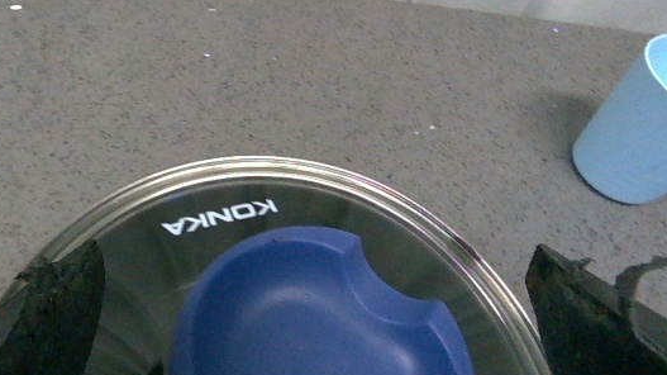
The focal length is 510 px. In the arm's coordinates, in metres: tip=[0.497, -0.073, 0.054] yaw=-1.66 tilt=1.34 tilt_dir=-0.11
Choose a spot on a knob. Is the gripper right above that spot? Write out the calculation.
Knob: at (322, 357)
Where the gripper would land: (311, 270)
Error right in the image: about 0.002 m
Error up in the image: about -0.015 m
Image right, in the arm's axes = (cos(yaw), sin(yaw)) = (cos(-1.66), sin(-1.66)) = (-0.089, -0.996)
Image up, in the arm's axes = (-sin(yaw), cos(yaw)) = (0.996, -0.089)
Move = error right * image right + error up * image up = 0.002 * (-0.089, -0.996) + (-0.015) * (0.996, -0.089) = (-0.015, -0.001) m
Target = tip + move = (0.497, -0.073) + (-0.015, -0.001) = (0.482, -0.074) m
Length of the move = sqrt((-0.015)^2 + (-0.001)^2) = 0.015 m
Lined up (within 0.02 m)? 0.015 < 0.02, so yes
